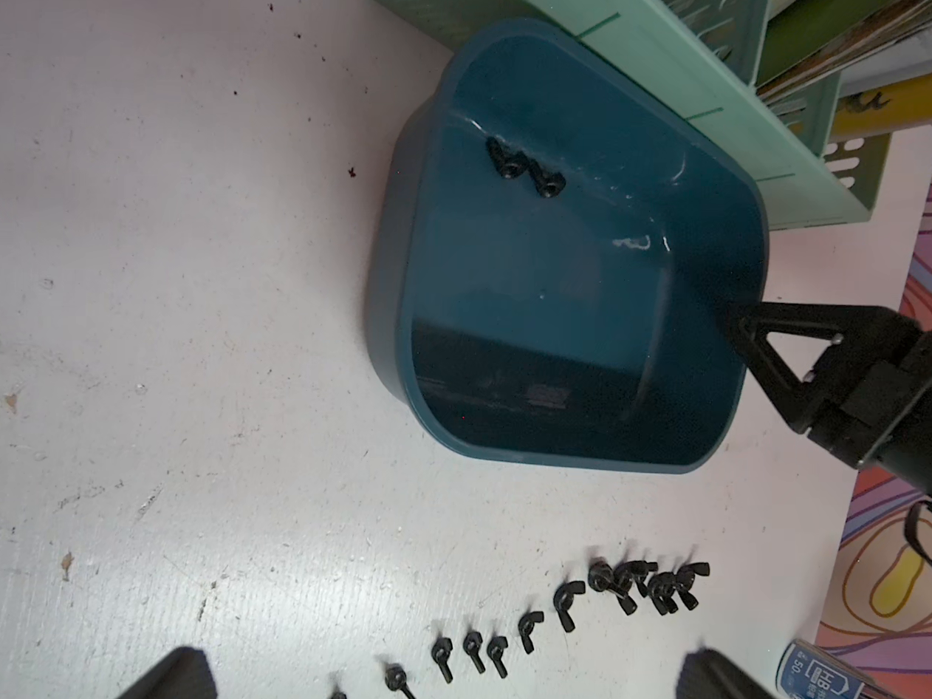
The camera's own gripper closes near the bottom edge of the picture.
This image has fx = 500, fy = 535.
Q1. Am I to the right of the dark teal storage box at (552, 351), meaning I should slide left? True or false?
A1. false

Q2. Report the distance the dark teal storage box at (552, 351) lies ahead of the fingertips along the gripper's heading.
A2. Still 217 mm.

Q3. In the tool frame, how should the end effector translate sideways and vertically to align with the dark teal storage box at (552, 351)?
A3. You'd move 66 mm to the right and 24 mm down.

